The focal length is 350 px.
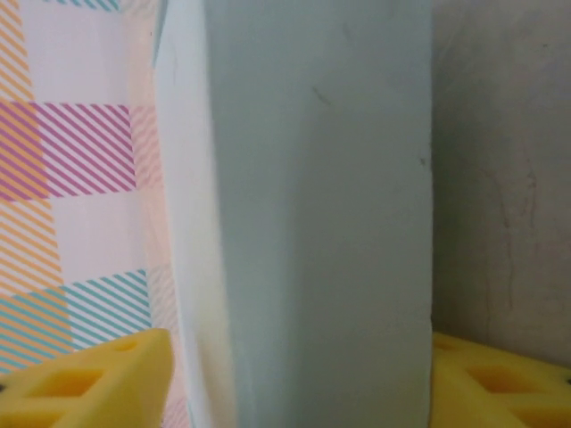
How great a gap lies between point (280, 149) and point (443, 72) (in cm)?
5.1

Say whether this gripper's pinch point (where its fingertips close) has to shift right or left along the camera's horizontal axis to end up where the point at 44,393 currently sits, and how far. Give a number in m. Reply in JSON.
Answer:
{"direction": "left", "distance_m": 0.046}

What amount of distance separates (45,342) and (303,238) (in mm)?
387

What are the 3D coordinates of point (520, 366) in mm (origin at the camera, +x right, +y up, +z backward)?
(48, -30, -69)

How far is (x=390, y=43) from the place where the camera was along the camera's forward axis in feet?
0.193

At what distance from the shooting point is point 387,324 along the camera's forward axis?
6.4cm

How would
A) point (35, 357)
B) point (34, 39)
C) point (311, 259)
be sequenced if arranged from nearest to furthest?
point (311, 259), point (34, 39), point (35, 357)

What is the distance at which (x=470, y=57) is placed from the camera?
7.7 centimetres

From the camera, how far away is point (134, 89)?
0.316m

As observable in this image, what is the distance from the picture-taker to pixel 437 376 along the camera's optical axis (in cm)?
7.0

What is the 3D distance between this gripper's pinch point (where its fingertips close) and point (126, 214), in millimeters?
321

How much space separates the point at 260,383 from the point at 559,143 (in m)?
0.072

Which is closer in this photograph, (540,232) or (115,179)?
(540,232)

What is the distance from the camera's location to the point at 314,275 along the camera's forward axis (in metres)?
0.061

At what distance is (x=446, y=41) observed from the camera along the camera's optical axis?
0.264ft

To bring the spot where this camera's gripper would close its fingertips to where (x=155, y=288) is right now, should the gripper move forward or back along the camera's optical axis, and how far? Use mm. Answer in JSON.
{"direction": "forward", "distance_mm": 258}

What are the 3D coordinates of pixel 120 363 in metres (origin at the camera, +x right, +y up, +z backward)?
(-0.033, -0.031, -0.072)

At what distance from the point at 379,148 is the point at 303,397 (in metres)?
0.047

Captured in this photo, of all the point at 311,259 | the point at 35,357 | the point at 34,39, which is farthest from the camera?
the point at 35,357

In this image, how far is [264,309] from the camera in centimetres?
6.1

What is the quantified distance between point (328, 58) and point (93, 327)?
39.5 centimetres

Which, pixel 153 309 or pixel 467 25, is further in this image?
pixel 153 309

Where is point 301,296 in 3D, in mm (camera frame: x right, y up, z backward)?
(4, -14, -61)

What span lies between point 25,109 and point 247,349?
0.354m

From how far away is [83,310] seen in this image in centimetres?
35.7

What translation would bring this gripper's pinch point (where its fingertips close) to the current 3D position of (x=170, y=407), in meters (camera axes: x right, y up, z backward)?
(-0.117, -0.169, -0.274)
